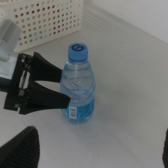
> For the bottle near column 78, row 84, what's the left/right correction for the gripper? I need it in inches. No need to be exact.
left: 1 inch
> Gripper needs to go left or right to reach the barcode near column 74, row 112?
left
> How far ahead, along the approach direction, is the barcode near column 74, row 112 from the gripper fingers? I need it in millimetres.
242 millimetres
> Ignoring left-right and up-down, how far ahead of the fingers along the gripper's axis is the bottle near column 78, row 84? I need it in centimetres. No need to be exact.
22 centimetres
